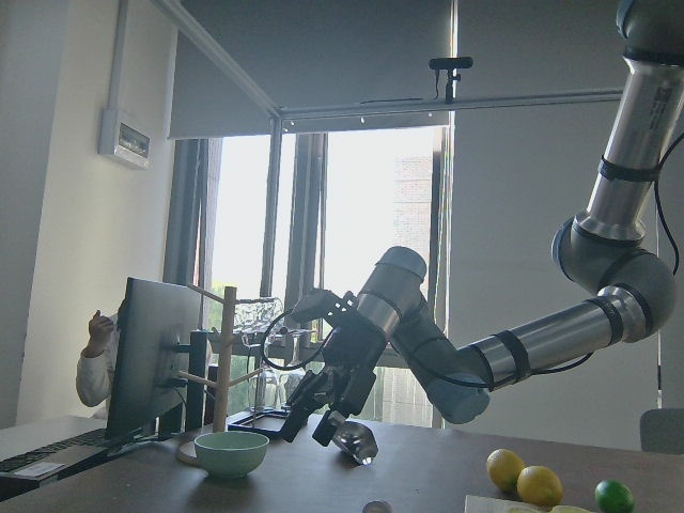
Measured from the camera, the surface at column 176, row 196 is 3.38m away.
By my estimate, the surface at column 60, row 401 is 2.42m from the camera.
Looking through the camera, the surface at column 15, row 470 is about 1.04m away.
The image puts the surface at column 604, row 418 at a depth of 2.30m.
